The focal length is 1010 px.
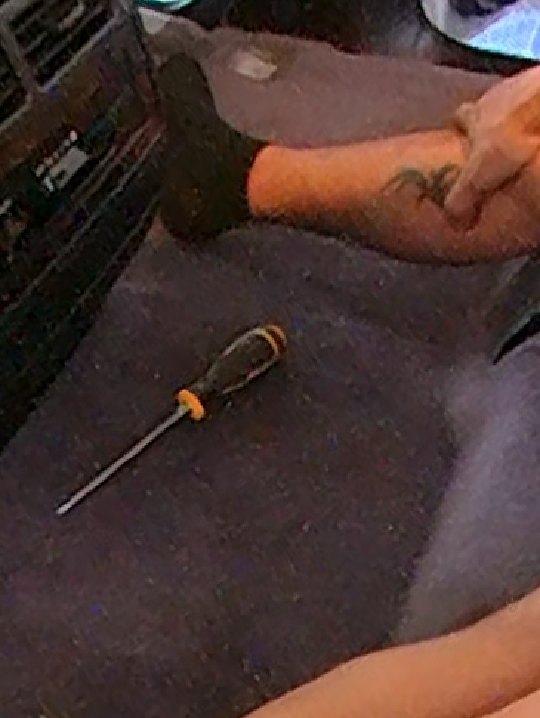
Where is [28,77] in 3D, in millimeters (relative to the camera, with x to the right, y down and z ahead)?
(-135, -157, 570)

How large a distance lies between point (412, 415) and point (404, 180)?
0.192 meters

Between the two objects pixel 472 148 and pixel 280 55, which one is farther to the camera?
pixel 280 55

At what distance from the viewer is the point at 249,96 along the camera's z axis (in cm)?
121.5

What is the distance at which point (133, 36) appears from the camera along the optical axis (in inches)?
25.87

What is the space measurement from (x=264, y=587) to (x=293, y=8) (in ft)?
2.543

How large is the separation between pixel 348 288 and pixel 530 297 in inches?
5.81

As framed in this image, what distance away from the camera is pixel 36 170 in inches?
23.28

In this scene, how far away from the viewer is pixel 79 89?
2.004ft

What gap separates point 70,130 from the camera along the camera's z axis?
61.3 centimetres

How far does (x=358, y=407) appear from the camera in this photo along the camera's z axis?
811 mm

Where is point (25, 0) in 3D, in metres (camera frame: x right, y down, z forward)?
(-0.136, -0.199, 0.572)

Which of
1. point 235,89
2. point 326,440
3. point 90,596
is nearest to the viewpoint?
point 90,596

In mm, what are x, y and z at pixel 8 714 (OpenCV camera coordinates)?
(-171, 233, 649)

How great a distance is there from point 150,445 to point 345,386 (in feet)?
0.540

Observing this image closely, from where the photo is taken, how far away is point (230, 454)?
0.784 metres

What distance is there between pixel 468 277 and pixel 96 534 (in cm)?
35.5

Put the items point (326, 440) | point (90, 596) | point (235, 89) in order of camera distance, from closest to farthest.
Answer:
point (90, 596) → point (326, 440) → point (235, 89)

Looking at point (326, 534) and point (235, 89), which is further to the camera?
point (235, 89)

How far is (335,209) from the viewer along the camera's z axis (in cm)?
89.6

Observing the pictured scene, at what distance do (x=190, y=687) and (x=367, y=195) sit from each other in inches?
16.90

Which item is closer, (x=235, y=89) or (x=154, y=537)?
(x=154, y=537)

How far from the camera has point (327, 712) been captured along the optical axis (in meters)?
0.443
